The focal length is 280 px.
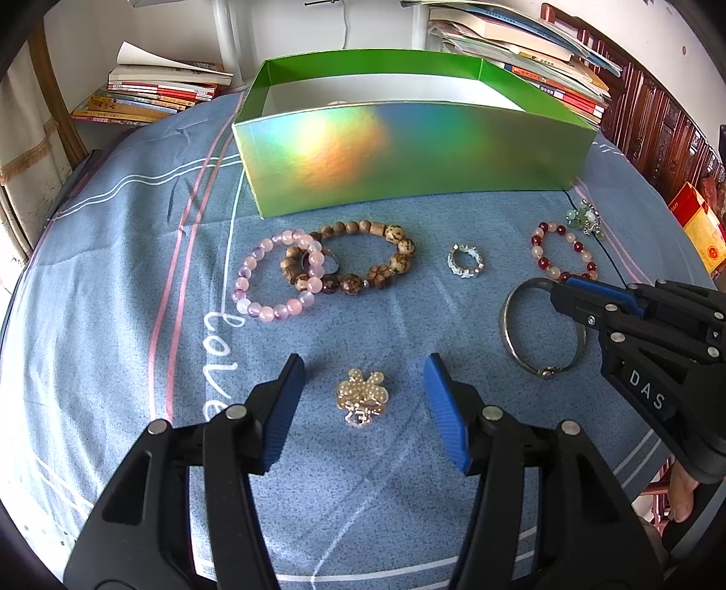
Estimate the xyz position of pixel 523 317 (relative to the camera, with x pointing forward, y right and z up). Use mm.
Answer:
(140, 91, -16)

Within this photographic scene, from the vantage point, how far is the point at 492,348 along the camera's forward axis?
5.16 inches

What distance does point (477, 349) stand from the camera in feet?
0.430

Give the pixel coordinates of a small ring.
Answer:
(466, 260)

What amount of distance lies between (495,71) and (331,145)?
27.9cm

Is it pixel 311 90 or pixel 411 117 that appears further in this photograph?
pixel 311 90

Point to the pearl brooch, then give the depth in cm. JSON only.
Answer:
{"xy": [362, 395], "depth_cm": 11.0}

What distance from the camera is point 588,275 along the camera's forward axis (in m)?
0.150

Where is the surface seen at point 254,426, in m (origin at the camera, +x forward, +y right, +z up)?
(0.070, -0.032, -0.041)

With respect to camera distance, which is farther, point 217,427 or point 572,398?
point 572,398

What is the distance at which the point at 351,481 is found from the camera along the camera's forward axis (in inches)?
3.85

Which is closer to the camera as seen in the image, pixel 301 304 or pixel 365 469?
pixel 365 469

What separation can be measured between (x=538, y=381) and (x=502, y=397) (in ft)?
0.081

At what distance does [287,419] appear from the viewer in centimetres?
8.9

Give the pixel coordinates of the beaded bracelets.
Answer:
(318, 268)

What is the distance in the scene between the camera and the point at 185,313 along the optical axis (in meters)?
0.142

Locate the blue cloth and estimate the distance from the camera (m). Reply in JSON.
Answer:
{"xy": [136, 272], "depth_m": 0.154}

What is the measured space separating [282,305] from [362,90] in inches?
11.26

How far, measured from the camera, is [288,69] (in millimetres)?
233

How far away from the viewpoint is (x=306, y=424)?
113mm

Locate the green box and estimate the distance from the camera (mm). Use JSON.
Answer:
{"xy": [409, 154], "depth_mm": 156}

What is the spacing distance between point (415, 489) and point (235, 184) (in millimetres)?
241
